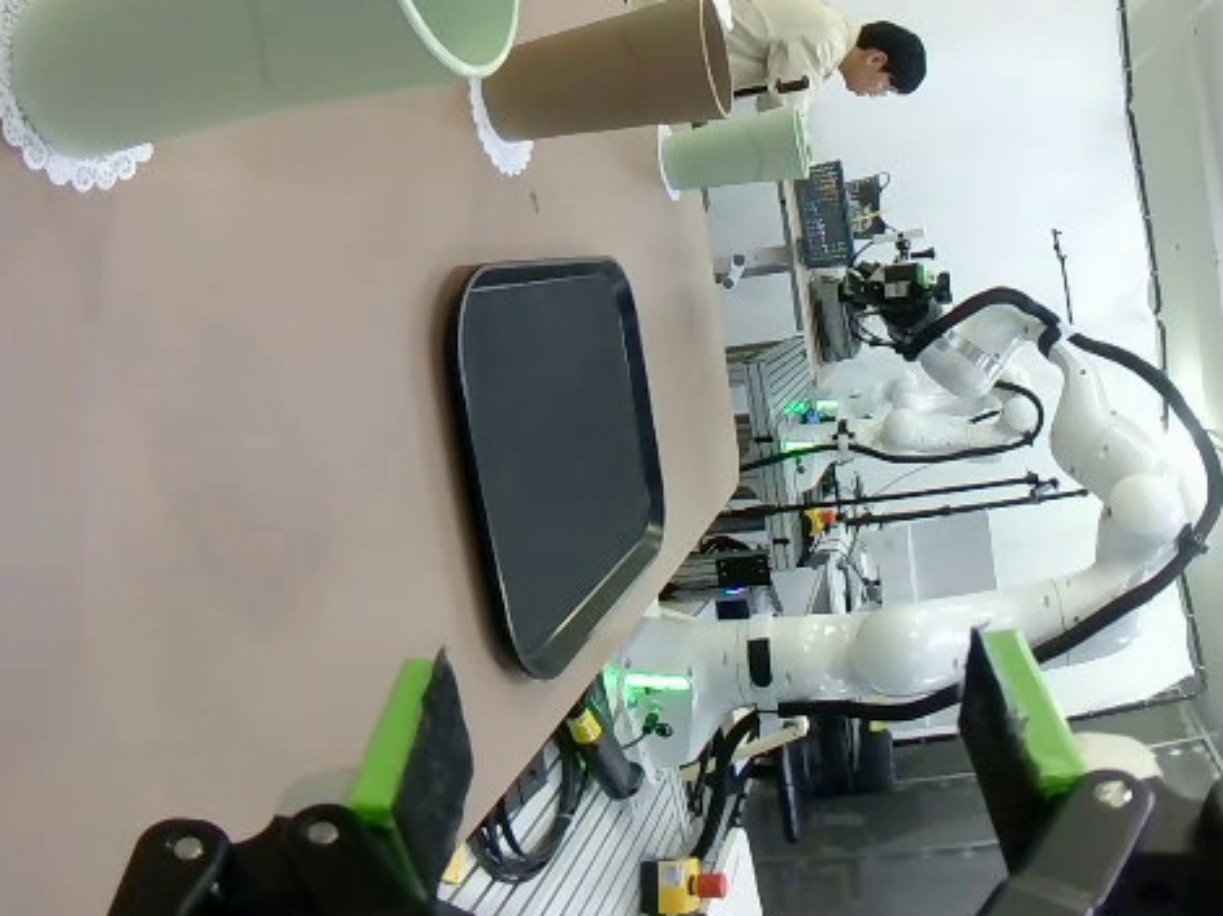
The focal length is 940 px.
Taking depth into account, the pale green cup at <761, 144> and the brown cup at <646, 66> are 463mm apart.
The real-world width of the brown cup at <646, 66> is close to 71mm.
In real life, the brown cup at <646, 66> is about 166mm long.
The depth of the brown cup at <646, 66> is 596mm.
